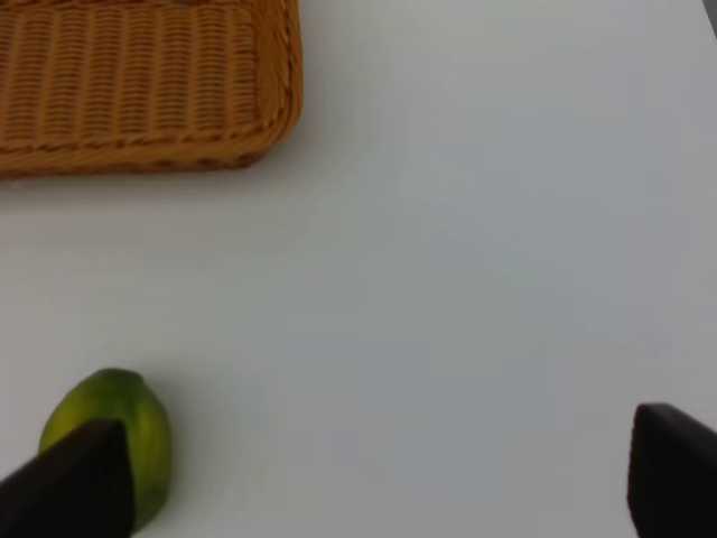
### To slide the green fruit at column 113, row 392 to the horizontal centre of the photo, which way should it move, left or right?
Right.

### If the right half of the photo were blacked out, could you still see the green fruit at column 113, row 392?
Yes.

